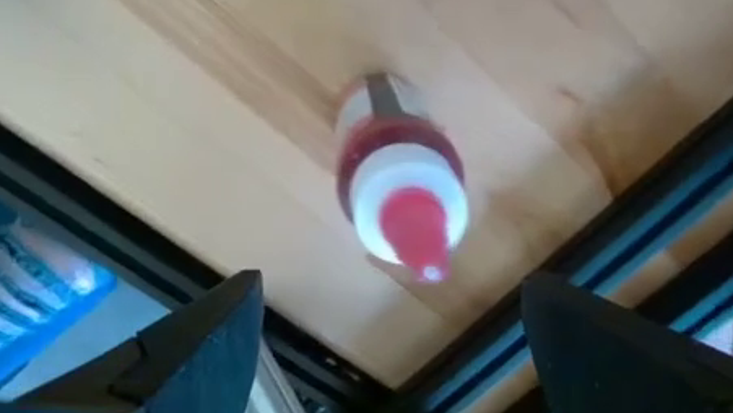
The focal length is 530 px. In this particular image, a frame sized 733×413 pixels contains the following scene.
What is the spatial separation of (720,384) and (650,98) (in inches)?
7.07

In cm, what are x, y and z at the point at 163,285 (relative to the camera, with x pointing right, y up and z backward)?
(-9.1, -3.5, -23.2)

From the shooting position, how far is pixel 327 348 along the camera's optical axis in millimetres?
258

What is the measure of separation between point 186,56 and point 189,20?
0.013 metres

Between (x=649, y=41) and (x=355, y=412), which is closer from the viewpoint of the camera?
(x=649, y=41)

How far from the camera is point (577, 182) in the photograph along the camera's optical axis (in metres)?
0.229

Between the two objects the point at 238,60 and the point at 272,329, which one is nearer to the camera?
the point at 238,60

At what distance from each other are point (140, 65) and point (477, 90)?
0.130 metres

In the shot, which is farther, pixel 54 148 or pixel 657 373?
pixel 54 148

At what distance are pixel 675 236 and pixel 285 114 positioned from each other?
16.6 cm

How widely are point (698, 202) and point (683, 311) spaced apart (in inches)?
2.21

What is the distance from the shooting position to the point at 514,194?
22.9cm

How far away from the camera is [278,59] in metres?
0.199

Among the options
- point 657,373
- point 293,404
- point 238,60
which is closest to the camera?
point 657,373

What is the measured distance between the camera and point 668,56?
20.8 centimetres

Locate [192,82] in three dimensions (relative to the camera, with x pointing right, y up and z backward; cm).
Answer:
(-6.7, 4.8, -20.1)

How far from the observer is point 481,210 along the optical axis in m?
0.231

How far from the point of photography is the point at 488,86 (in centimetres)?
20.9

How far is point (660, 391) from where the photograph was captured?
0.068 m

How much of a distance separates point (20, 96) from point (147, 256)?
8.0 cm

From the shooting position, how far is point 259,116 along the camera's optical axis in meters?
0.208

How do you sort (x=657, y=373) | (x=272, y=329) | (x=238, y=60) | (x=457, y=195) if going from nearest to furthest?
1. (x=657, y=373)
2. (x=457, y=195)
3. (x=238, y=60)
4. (x=272, y=329)

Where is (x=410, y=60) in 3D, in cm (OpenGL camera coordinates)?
(1.7, 5.6, -20.3)
